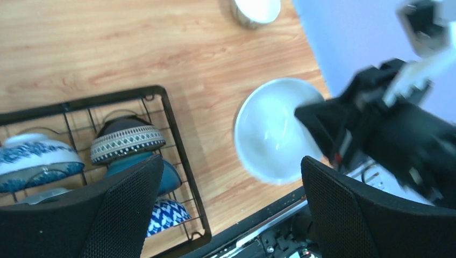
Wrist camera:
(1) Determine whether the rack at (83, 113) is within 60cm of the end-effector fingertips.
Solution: yes
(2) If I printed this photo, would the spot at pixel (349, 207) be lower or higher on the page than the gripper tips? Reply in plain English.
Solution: The spot at pixel (349, 207) is lower in the photo.
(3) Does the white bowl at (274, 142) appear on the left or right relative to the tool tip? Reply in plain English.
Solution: My answer: right.
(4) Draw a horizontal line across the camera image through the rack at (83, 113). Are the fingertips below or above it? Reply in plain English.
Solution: In the camera image, the fingertips are below the rack at (83, 113).
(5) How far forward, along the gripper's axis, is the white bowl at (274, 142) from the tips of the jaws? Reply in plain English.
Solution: Still 8cm.
